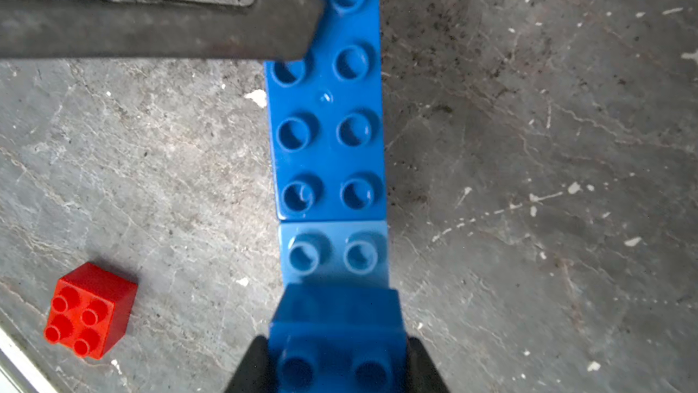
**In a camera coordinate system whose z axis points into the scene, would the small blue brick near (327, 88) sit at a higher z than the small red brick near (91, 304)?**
no

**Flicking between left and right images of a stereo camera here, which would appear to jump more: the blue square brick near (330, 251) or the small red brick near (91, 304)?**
the blue square brick

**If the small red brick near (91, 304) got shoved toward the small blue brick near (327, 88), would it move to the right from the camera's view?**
yes

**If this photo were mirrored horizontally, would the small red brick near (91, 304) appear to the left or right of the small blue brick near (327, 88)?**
right

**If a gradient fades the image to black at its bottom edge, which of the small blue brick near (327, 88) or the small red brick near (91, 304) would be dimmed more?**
the small red brick

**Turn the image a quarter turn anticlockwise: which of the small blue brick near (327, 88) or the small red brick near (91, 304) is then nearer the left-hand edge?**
the small blue brick

